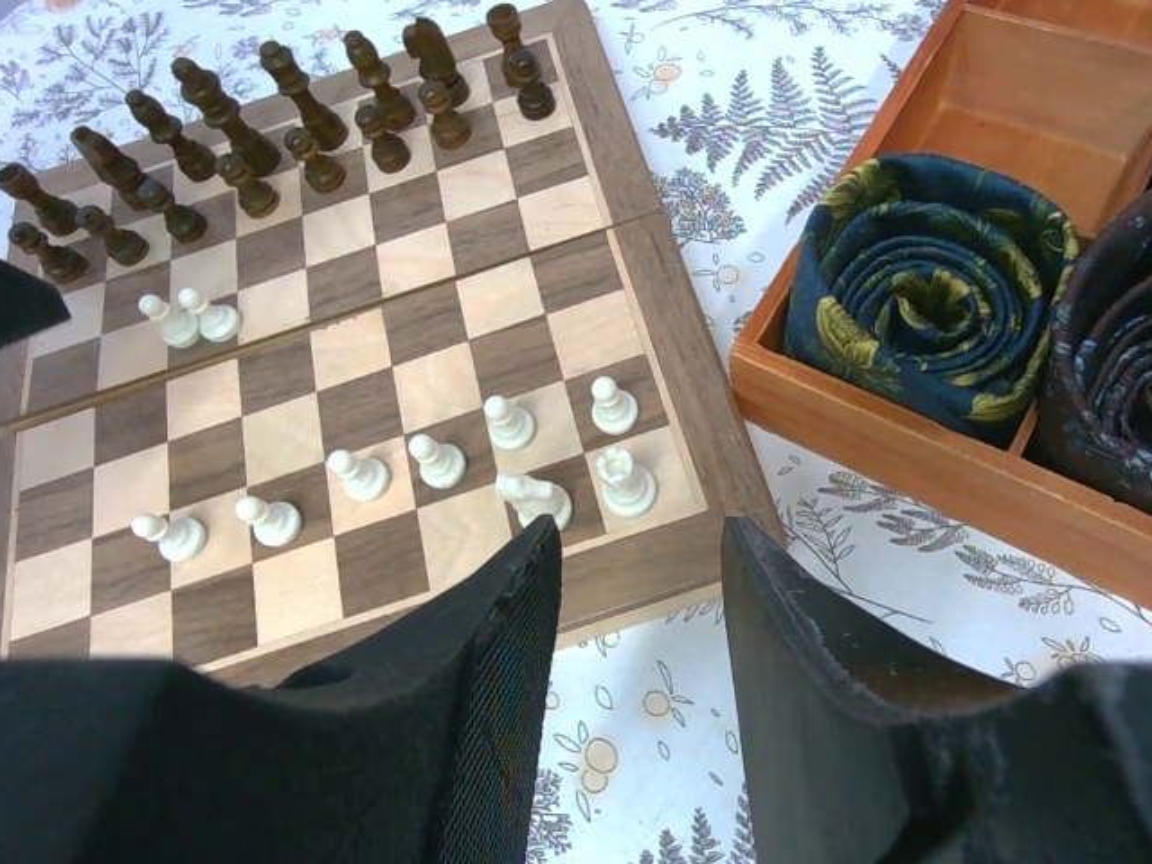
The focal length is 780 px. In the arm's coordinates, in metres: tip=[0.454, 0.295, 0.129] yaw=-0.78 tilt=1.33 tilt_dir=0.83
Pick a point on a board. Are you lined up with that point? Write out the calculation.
Board: at (567, 310)
Where the gripper would land, going straight down: (705, 654)
Error right in the picture ≈ -0.045 m
Error up in the picture ≈ 0.122 m
Picture right, in the arm's axes = (cos(yaw), sin(yaw)) = (cos(-0.78), sin(-0.78)) = (0.711, -0.703)
Picture up, in the arm's axes = (-sin(yaw), cos(yaw)) = (0.703, 0.711)
Move = error right × picture right + error up × picture up = -0.045 × (0.711, -0.703) + 0.122 × (0.703, 0.711) = (0.054, 0.118) m
Target = tip + move = (0.454, 0.295) + (0.054, 0.118) = (0.508, 0.413) m
Distance to move = √(0.054² + 0.118²) = 0.130 m
Lined up (within 0.02 m)? 0.130 ≥ 0.02, so no
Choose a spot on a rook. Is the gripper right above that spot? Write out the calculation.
Rook: at (17, 180)
Where the gripper would land, going straight down: (705, 654)
Error right in the picture ≈ -0.279 m
Error up in the picture ≈ 0.194 m
Picture right, in the arm's axes = (cos(yaw), sin(yaw)) = (cos(-0.78), sin(-0.78)) = (0.711, -0.703)
Picture up, in the arm's axes = (-sin(yaw), cos(yaw)) = (0.703, 0.711)
Move = error right × picture right + error up × picture up = -0.279 × (0.711, -0.703) + 0.194 × (0.703, 0.711) = (-0.062, 0.334) m
Target = tip + move = (0.454, 0.295) + (-0.062, 0.334) = (0.392, 0.629) m
Distance to move = √((-0.062)² + 0.334²) = 0.340 m
Lined up (within 0.02 m)? 0.340 ≥ 0.02, so no
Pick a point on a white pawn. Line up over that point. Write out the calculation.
White pawn: at (276, 522)
Where the gripper would land, going straight down: (705, 654)
Error right in the picture ≈ -0.143 m
Error up in the picture ≈ 0.042 m
Picture right, in the arm's axes = (cos(yaw), sin(yaw)) = (cos(-0.78), sin(-0.78)) = (0.711, -0.703)
Picture up, in the arm's axes = (-sin(yaw), cos(yaw)) = (0.703, 0.711)
Move = error right × picture right + error up × picture up = -0.143 × (0.711, -0.703) + 0.042 × (0.703, 0.711) = (-0.072, 0.130) m
Target = tip + move = (0.454, 0.295) + (-0.072, 0.130) = (0.382, 0.425) m
Distance to move = √((-0.072)² + 0.130²) = 0.149 m
Already lined up (within 0.02 m)? 0.149 ≥ 0.02, so no
